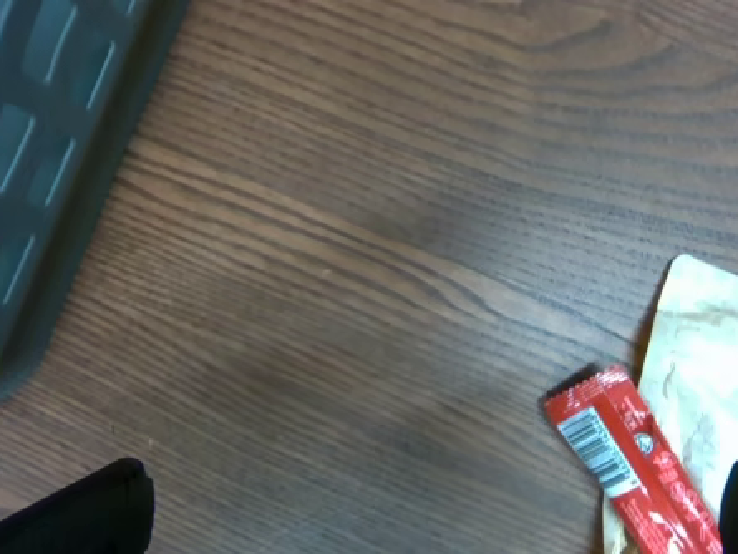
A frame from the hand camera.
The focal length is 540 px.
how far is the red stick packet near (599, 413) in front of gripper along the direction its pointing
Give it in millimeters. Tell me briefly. Still 95 millimetres.
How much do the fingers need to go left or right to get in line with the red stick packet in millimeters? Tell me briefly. 65 millimetres right, more or less.
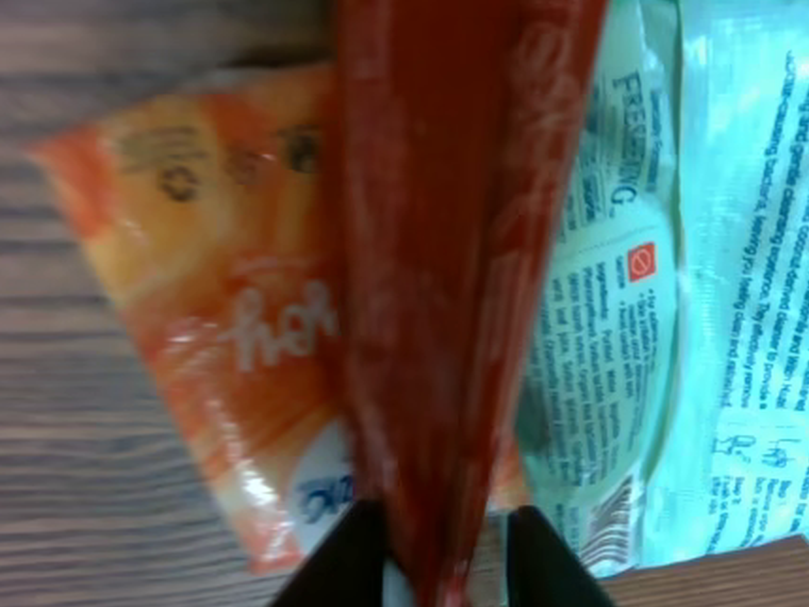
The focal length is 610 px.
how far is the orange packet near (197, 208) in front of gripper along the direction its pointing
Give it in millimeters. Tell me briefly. Still 5 millimetres.
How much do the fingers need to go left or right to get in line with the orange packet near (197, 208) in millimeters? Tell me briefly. 33 millimetres left, more or less.
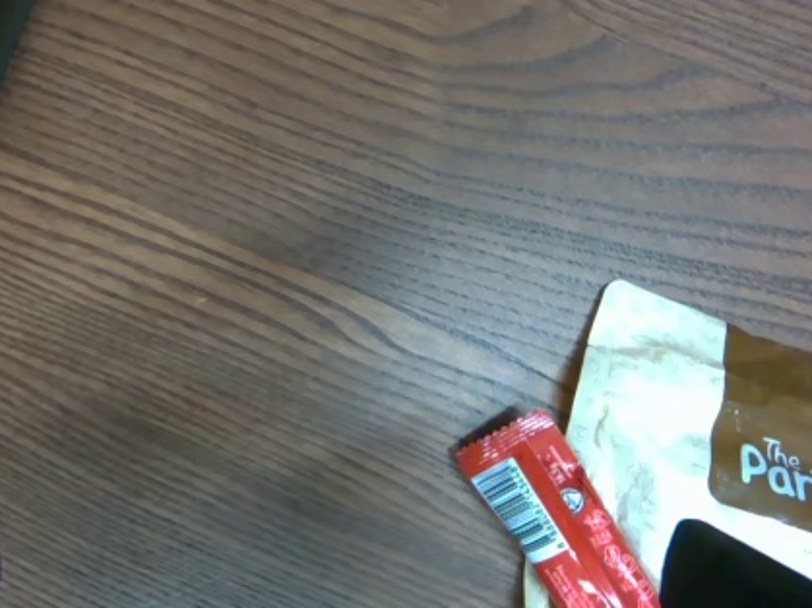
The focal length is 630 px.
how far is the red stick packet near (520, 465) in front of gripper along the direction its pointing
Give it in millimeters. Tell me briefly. Still 95 millimetres.
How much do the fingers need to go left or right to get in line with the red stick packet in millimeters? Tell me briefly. 65 millimetres right, more or less.
